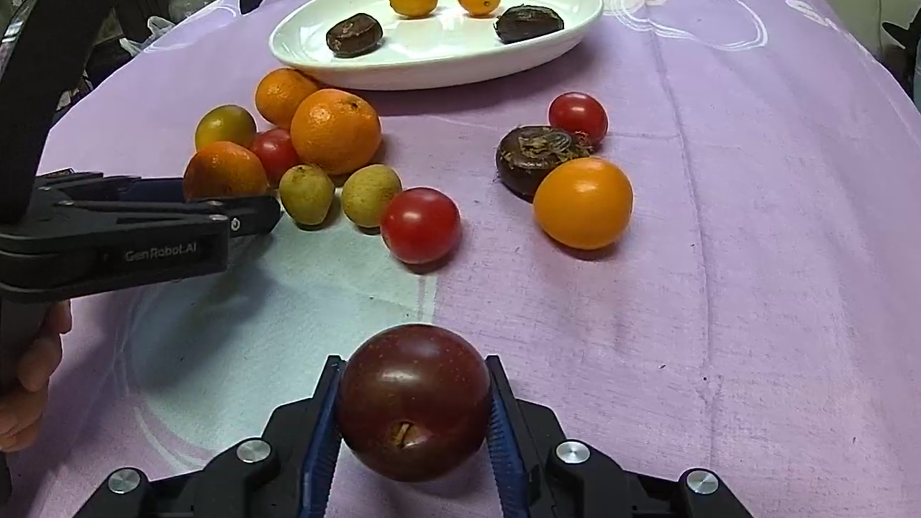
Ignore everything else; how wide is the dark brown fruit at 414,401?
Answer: Approximately 4 centimeters
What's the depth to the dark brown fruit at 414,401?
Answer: Approximately 9 centimeters
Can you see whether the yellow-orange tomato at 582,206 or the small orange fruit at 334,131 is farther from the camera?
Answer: The small orange fruit
